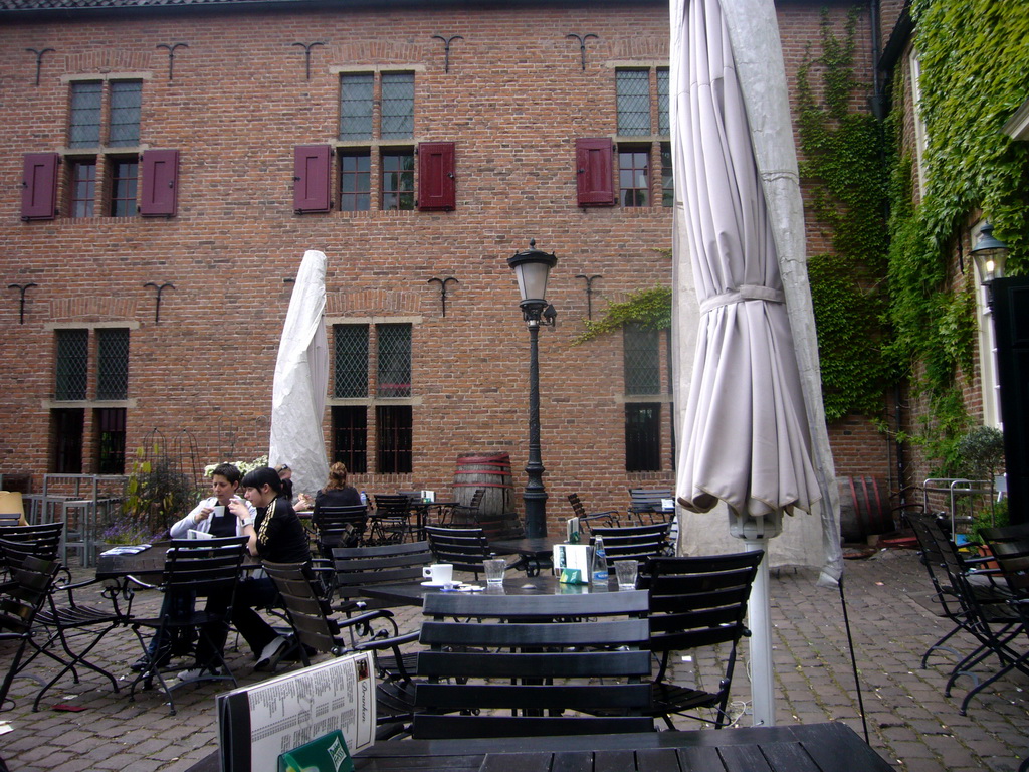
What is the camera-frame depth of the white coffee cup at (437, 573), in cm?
401.6
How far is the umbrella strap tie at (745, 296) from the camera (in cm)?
289.5
